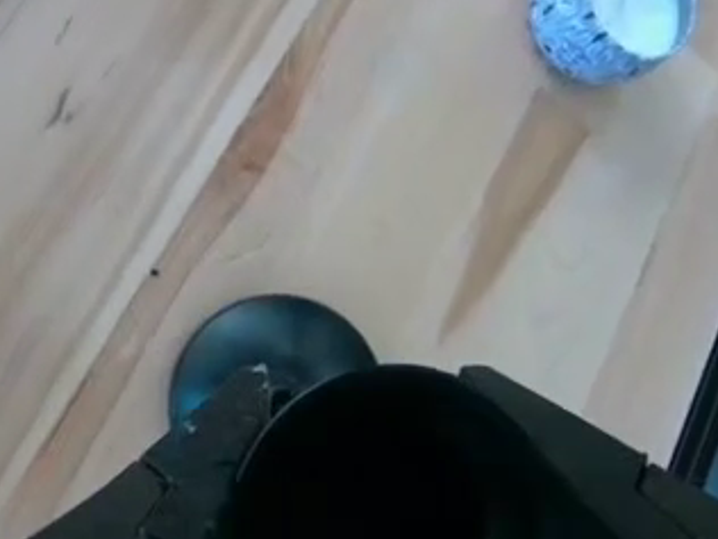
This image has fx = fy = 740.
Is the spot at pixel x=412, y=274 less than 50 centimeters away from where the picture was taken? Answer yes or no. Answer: Yes.
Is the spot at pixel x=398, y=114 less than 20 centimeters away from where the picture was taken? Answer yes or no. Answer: No.
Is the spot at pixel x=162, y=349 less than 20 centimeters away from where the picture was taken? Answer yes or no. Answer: No.
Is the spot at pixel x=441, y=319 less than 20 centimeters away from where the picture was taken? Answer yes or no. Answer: No.
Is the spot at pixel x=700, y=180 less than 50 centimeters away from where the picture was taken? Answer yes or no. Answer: Yes.
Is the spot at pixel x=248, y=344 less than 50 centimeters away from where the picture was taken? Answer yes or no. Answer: Yes.
